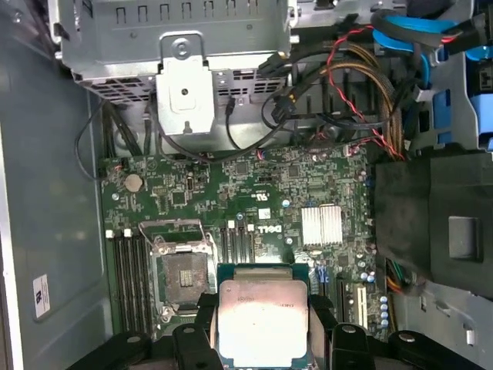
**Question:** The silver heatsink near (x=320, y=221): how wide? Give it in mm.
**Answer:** 44 mm.

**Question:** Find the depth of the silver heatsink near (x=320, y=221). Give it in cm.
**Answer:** 34 cm.

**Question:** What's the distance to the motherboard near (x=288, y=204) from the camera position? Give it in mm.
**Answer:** 347 mm.

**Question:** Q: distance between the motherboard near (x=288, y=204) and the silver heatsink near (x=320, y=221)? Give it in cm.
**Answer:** 4 cm.

